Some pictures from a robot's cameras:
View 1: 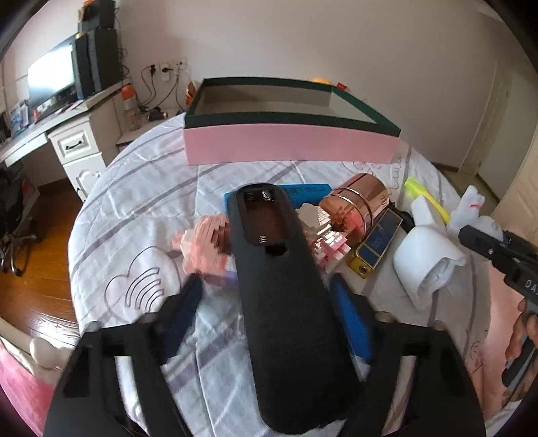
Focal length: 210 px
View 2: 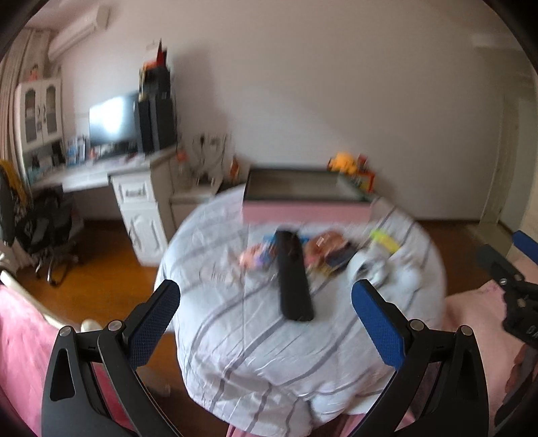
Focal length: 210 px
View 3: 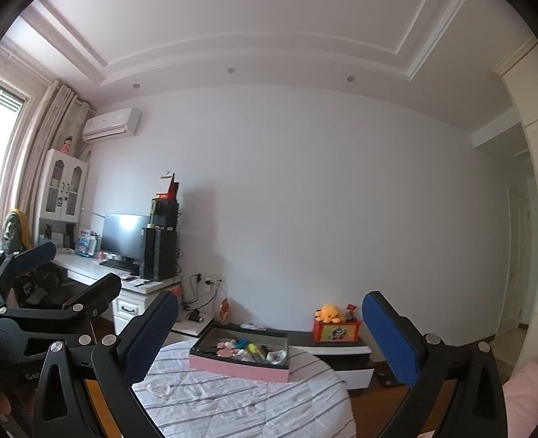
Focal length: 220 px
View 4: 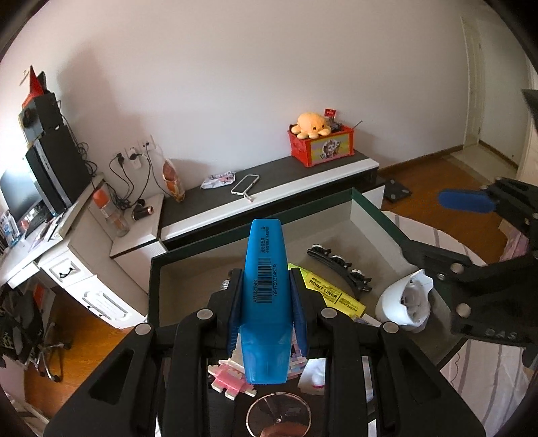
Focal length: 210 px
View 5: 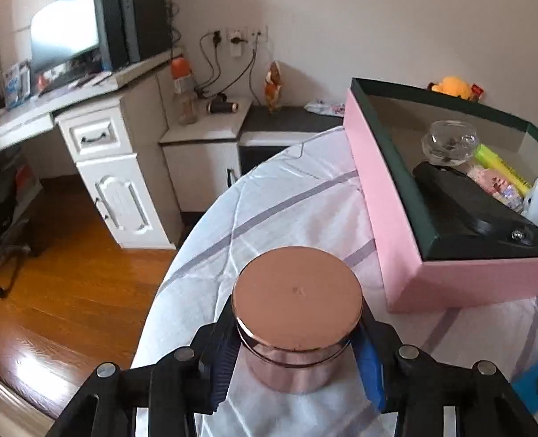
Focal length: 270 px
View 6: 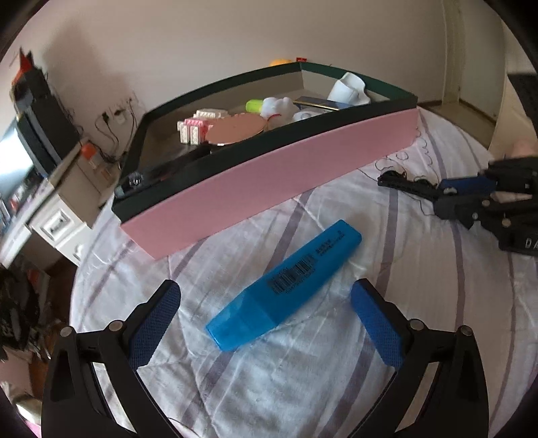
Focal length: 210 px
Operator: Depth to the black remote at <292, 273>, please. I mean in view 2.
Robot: It's about 245mm away.
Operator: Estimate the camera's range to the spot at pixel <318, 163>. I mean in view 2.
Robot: Looks like 1476mm.
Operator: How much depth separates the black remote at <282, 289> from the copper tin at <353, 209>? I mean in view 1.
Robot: The gap is 40mm.
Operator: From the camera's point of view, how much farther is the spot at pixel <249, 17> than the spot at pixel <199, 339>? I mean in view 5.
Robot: Close to 809mm.
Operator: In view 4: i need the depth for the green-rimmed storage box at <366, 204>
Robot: It's roughly 233mm from the lens.
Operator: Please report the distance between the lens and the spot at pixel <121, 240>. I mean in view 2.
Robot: It's about 1496mm away.
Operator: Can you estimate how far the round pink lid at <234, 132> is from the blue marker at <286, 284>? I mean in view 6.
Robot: roughly 100mm
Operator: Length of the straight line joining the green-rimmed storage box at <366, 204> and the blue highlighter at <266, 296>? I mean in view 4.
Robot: Looks like 194mm.
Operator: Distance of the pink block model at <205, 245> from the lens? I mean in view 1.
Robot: Looks like 123mm.
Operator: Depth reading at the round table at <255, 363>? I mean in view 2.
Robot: I'd say 180mm.
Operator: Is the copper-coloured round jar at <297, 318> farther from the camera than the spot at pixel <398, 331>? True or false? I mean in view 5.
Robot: False.
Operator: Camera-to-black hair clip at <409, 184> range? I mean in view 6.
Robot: Maybe 130mm.
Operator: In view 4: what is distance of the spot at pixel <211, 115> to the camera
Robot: Around 926mm.
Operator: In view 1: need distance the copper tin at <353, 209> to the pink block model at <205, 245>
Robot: approx 100mm
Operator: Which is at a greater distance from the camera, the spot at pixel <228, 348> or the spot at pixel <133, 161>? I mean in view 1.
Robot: The spot at pixel <133, 161> lies farther out.
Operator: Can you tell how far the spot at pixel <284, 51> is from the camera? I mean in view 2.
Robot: The depth is 1074mm.
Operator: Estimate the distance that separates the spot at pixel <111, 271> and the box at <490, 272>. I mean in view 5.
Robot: 1237mm
